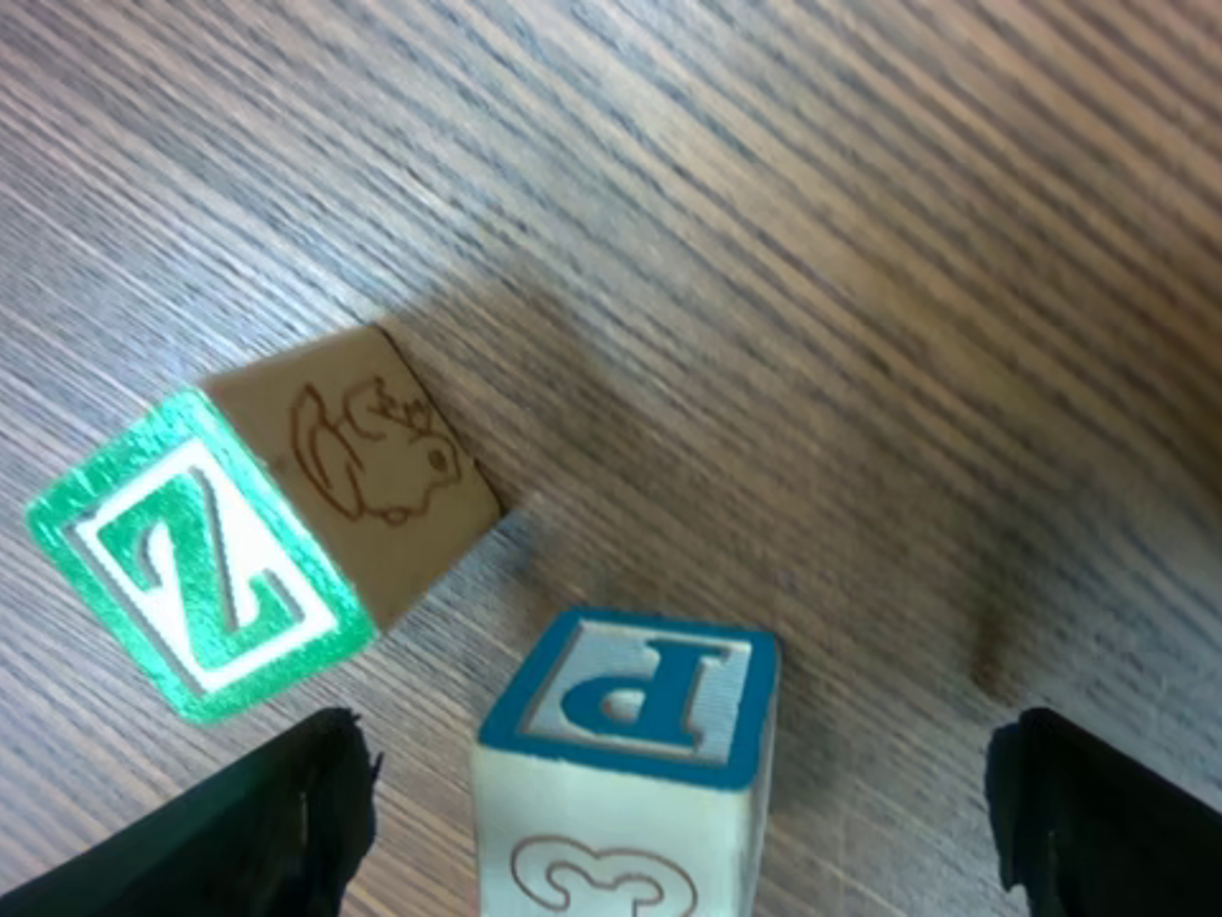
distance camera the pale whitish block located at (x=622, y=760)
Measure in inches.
Approximately 3.2 inches.
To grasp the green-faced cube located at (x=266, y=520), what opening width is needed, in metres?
Approximately 0.028 metres.
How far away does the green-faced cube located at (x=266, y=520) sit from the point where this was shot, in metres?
Approximately 0.077 metres.
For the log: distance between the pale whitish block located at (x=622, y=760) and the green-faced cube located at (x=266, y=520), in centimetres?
Approximately 4.1 centimetres.
